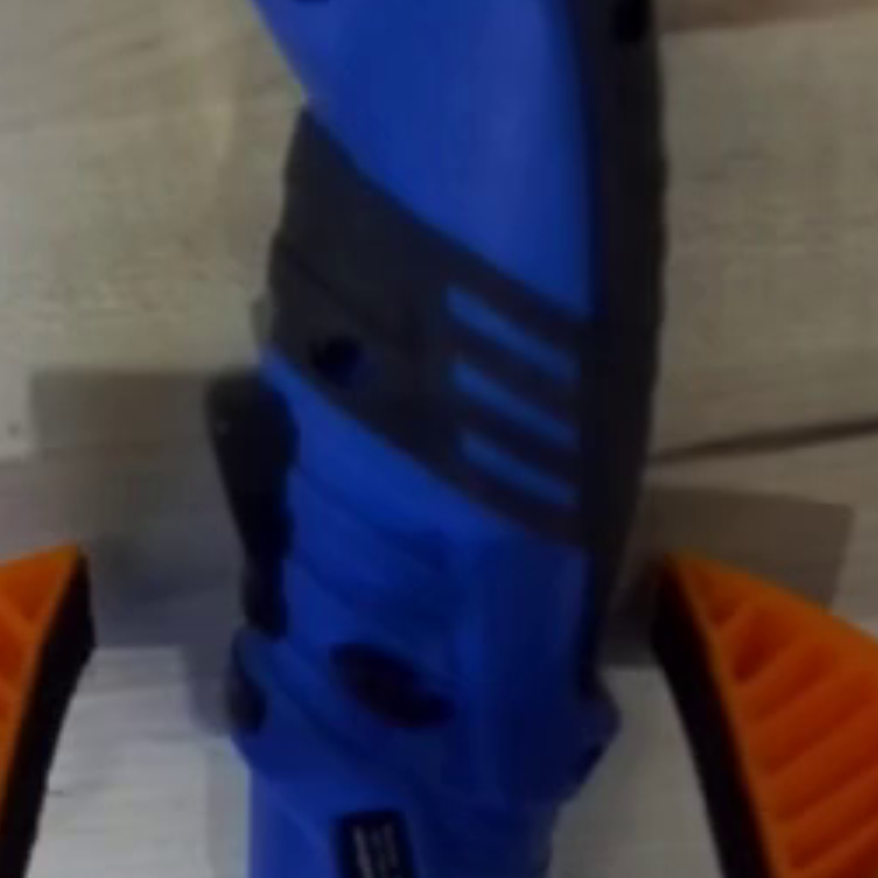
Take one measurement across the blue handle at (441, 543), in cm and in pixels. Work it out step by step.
True span: about 5.4 cm
Edges: (243, 538), (624, 549)
Span in the image = sqrt((624 - 243)^2 + (549 - 538)^2) = 381 px
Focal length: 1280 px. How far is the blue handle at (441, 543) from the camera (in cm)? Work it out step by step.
Distance from the camera = focal length * true span / span in the image = 1280 * 5.4 / 381 = 18.1 cm
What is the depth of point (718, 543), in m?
0.198
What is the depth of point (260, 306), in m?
0.178
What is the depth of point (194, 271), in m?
0.178
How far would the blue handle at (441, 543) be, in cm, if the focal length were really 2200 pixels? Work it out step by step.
Distance from the camera = focal length * true span / span in the image = 2200 * 5.4 / 381 = 31.2 cm
